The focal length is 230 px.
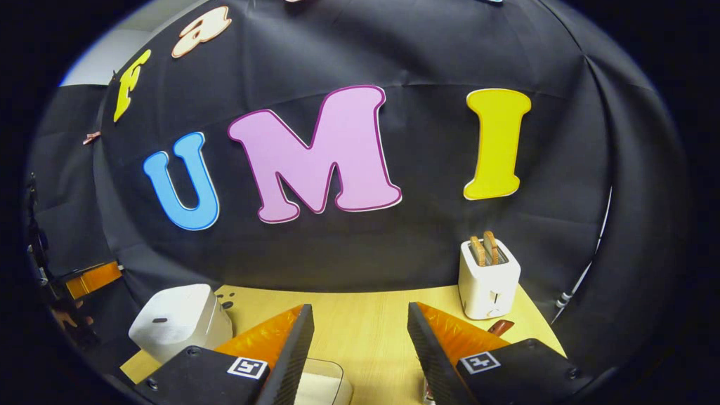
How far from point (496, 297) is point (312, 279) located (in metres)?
0.520

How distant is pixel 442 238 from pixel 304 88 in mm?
528

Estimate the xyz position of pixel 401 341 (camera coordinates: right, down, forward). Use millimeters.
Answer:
(103, 371, 436)

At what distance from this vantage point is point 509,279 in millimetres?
393

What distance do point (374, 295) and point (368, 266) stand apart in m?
0.129

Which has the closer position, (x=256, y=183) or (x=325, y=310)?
(x=256, y=183)

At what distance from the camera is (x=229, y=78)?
0.387 m

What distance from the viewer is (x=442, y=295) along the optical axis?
581mm

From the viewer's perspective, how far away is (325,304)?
62.4cm

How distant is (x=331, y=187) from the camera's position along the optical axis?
489mm

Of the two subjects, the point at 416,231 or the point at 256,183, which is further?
the point at 416,231

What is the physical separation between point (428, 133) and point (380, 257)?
37.6 cm

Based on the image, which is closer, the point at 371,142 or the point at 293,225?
the point at 371,142

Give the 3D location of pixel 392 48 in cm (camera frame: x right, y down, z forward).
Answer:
(7.1, -36.5, 36.6)

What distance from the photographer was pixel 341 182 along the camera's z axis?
0.484m

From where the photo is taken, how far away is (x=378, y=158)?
46.0 centimetres

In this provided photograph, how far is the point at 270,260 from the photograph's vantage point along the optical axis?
608 mm

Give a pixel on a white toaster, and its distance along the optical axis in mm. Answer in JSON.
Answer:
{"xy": [488, 279], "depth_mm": 408}

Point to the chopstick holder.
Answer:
(428, 390)

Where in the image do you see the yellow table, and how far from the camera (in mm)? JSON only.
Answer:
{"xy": [363, 317], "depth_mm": 548}
